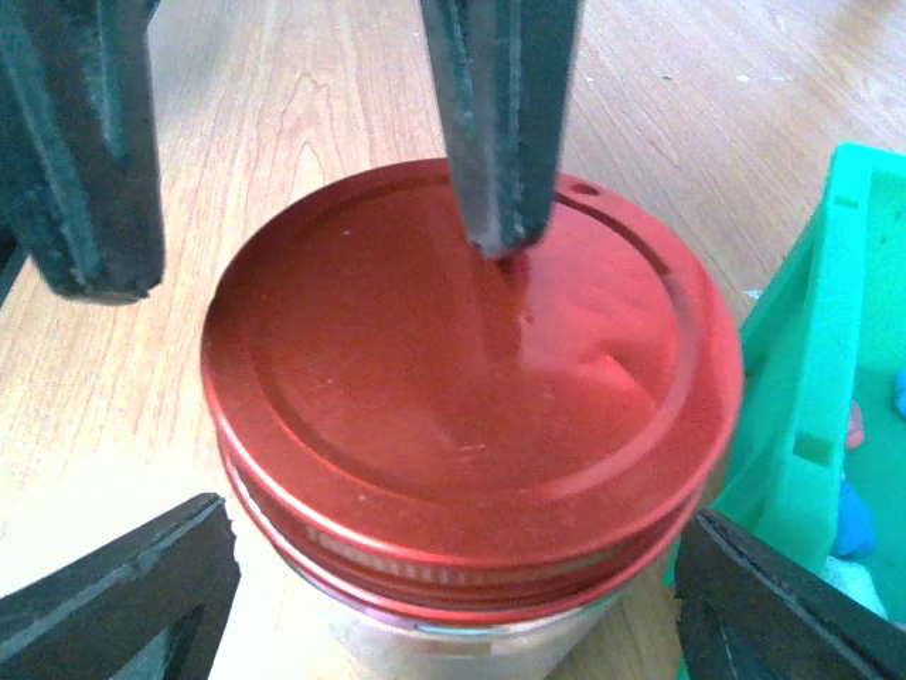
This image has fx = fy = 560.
To push the green plastic bin located at (826, 329) aside, should the gripper travel along the left or right part of the frame?
[1] left
[2] right
Answer: 2
Should someone behind the camera, looking the same way, grab the green plastic bin located at (826, 329) with their right or left hand to avoid reaching across their body?
[1] right
[2] left
Answer: 1
